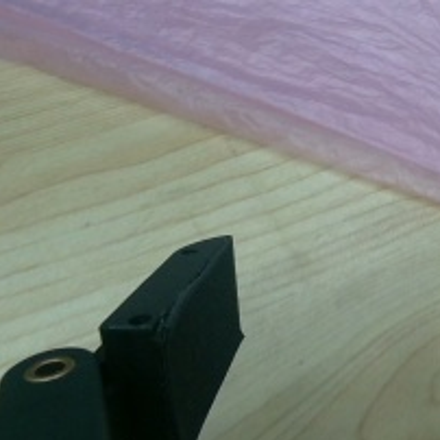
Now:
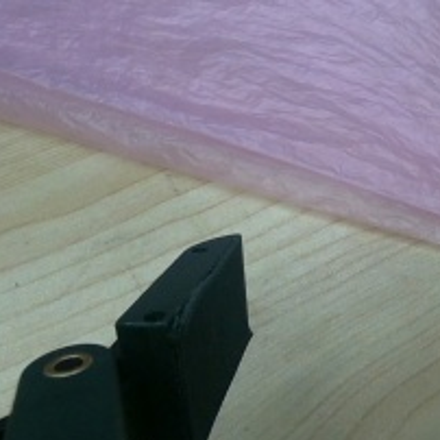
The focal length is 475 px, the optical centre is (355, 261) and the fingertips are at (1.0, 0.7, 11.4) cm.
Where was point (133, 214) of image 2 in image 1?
[195, 170]
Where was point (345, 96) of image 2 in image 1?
[391, 79]
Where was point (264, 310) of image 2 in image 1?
[316, 261]
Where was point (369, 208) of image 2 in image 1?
[414, 178]
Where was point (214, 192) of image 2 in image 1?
[270, 155]
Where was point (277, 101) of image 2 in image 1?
[330, 78]
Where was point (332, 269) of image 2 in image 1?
[378, 229]
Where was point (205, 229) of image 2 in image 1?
[262, 187]
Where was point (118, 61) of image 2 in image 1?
[181, 32]
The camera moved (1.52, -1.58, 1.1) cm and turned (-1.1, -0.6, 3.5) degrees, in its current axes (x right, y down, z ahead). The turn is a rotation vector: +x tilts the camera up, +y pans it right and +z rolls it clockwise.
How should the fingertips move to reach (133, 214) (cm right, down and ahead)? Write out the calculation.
In image 1: (195, 170)
Lens distortion: small
With the camera's turn undone = (195, 170) rotated by (1.1, 0.6, -3.5) degrees = (194, 171)
Shift in x = 194 - 133 = 61 px
Pixels from centre = 194 - 355 = -161 px
Depth = (focal length * move right - pixels from centre * move ahead) / shift = (475 * 1.52 - (-161) * 1.1) / 61 = (722 - (-177.1)) / 61 = 899.1 / 61 = 14.7 cm
Right of the camera = (x - centre x) * depth / focal length = (133 - 355) * 14.7 / 475 = -6.9 cm
Down from the camera = (y - centre y) * depth / focal length = (214 - 261) * 14.7 / 475 = -1.5 cm
From the fingertips = (right, down, depth) - fingertips = (-6.9, -1.5, 14.7) - (1.0, 0.7, 11.4) = (-7.9, -2.2, 3.3) cm
Between the fingers? no
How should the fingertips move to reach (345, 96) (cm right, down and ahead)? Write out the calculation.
In image 1: (391, 79)
Lens distortion: small
With the camera's turn undone = (391, 79) rotated by (1.1, 0.6, -3.5) degrees = (385, 66)
Shift in x = 385 - 345 = 40 px
Pixels from centre = 385 - 355 = 30 px
Depth = (focal length * move right - pixels from centre * move ahead) / shift = (475 * 1.52 - 30 * 1.1) / 40 = (722 - 33) / 40 = 689 / 40 = 17.2 cm
Right of the camera = (x - centre x) * depth / focal length = (345 - 355) * 17.2 / 475 = -0.4 cm
Down from the camera = (y - centre y) * depth / focal length = (96 - 261) * 17.2 / 475 = -6.0 cm
From the fingertips = (right, down, depth) - fingertips = (-0.4, -6.0, 17.2) - (1.0, 0.7, 11.4) = (-1.4, -6.7, 5.8) cm
Between the fingers? no
